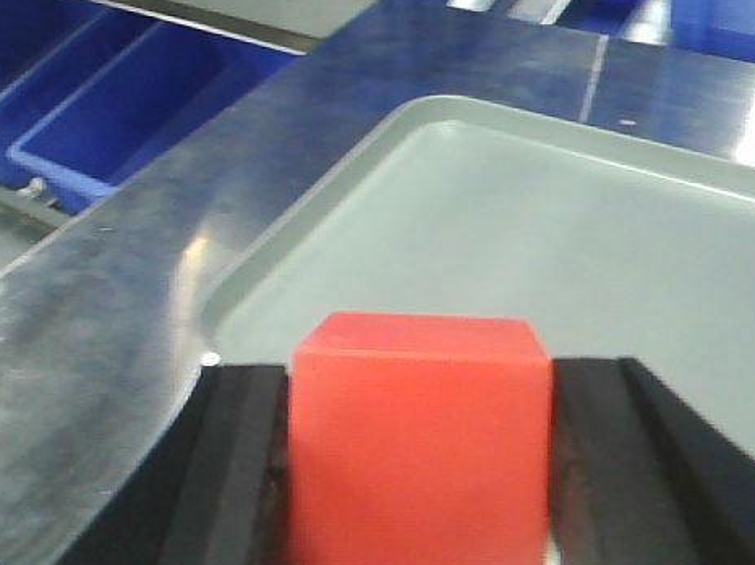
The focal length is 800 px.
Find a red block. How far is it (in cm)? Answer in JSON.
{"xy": [420, 421], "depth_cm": 9.9}
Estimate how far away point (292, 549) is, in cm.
10.0
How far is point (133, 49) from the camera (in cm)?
123.4
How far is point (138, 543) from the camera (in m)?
0.078
